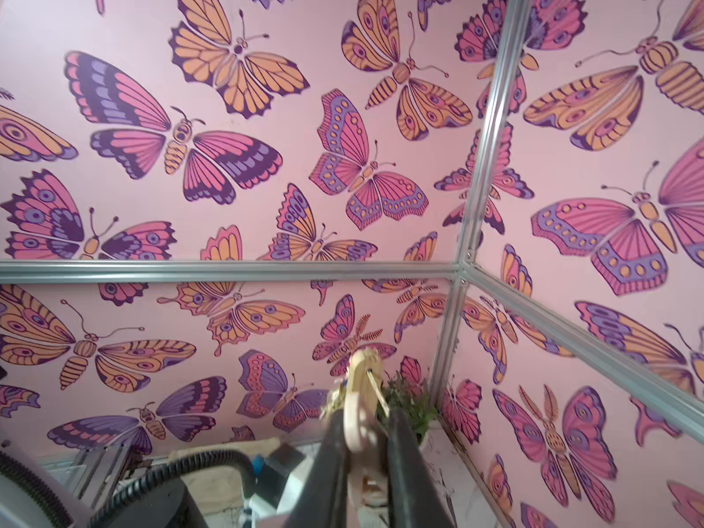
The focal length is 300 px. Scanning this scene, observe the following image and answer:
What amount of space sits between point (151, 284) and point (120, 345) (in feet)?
0.425

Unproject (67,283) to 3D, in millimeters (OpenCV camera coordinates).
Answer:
(-484, 31, 533)

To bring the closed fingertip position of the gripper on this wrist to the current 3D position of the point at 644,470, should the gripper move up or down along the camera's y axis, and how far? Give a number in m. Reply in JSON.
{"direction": "down", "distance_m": 0.205}

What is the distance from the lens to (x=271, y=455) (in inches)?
9.55

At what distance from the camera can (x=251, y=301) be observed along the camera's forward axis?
62.4 cm

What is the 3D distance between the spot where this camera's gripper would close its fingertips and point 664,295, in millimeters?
469

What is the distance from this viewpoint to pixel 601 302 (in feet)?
1.395

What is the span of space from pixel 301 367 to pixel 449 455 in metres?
0.400

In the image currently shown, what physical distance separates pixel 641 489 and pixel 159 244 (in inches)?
31.89

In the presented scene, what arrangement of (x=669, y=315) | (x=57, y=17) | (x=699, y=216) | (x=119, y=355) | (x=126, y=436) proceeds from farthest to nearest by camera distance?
(x=126, y=436) → (x=119, y=355) → (x=57, y=17) → (x=669, y=315) → (x=699, y=216)

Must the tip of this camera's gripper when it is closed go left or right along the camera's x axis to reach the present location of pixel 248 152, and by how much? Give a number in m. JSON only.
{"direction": "left", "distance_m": 0.189}

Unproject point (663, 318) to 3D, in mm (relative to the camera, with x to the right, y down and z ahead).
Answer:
(394, 64, 356)

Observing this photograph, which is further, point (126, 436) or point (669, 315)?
point (126, 436)

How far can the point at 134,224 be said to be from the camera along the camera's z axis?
52.9 cm

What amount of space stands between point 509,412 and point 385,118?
0.605 meters

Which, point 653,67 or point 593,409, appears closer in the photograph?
point 653,67

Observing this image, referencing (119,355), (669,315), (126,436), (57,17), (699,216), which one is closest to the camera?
(699,216)

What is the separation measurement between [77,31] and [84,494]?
0.717 meters

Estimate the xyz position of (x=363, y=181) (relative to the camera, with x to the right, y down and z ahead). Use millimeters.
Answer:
(24, -157, 603)

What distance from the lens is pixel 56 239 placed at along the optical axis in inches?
20.04

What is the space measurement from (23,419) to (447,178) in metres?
0.938

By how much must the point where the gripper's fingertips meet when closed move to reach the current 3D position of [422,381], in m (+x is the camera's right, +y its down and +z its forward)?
(0.193, 0.255, 0.729)

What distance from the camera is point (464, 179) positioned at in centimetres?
65.7

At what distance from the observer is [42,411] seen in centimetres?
59.3

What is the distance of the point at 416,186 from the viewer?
63.4cm

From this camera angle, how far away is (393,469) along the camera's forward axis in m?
0.073

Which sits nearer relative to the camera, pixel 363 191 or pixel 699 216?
pixel 699 216
